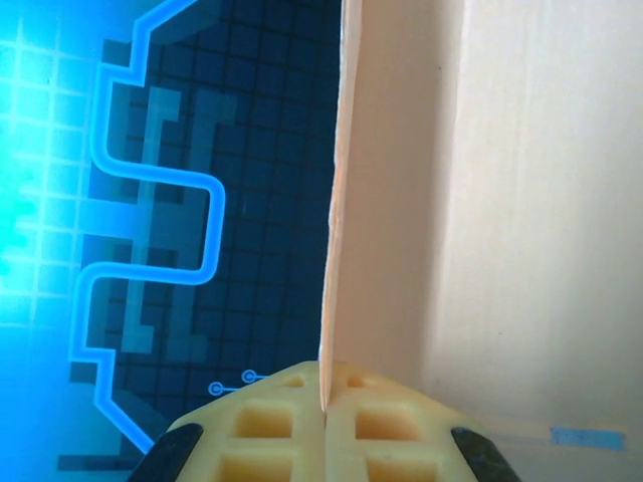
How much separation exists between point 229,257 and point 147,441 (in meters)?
0.249

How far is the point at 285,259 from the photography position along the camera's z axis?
0.488 meters

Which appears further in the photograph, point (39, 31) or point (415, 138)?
point (39, 31)

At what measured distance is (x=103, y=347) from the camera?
0.456m

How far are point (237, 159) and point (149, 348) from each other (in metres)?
0.251

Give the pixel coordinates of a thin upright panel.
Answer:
(338, 197)

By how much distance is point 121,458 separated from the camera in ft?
1.553

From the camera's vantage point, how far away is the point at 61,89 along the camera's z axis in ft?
1.380

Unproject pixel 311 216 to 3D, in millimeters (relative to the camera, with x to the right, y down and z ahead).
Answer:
(-12, -30, 489)

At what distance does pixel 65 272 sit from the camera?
17.32 inches

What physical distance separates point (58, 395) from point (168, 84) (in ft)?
1.251

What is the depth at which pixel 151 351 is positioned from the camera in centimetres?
46.7

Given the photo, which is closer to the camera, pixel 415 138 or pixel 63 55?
pixel 415 138

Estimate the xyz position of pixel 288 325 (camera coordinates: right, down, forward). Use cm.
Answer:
(-4.1, 10.8, 49.7)

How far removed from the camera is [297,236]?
488mm

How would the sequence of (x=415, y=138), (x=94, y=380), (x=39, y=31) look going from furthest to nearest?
1. (x=94, y=380)
2. (x=39, y=31)
3. (x=415, y=138)

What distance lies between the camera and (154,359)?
469 millimetres

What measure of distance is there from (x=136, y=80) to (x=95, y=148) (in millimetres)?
88
